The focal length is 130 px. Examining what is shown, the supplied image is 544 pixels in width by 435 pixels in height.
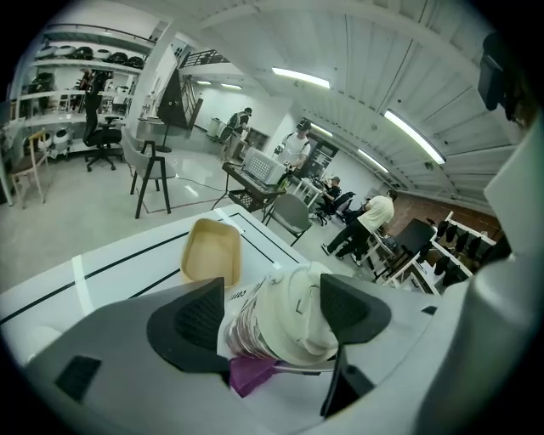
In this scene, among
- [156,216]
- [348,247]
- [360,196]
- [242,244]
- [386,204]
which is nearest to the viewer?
[242,244]

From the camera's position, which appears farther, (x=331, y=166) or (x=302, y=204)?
(x=331, y=166)

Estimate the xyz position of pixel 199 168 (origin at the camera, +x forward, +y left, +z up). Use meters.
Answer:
(2.522, 1.634, 1.069)

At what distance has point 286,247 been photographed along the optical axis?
476mm

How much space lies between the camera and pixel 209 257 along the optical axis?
10.79 inches

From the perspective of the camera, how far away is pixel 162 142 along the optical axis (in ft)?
8.016

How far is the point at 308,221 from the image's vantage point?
1321mm

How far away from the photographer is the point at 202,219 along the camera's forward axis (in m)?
0.300

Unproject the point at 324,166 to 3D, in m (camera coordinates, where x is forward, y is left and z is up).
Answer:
(5.476, -2.390, 2.306)

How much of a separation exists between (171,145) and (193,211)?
2.772 meters

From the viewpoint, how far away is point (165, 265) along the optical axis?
205mm

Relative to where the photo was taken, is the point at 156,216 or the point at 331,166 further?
the point at 331,166

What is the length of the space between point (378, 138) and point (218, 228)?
184.80 inches

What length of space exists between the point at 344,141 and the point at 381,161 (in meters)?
1.588

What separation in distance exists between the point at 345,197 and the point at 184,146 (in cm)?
499.2

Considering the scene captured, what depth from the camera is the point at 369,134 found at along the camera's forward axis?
2973mm

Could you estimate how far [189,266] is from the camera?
22.9 centimetres
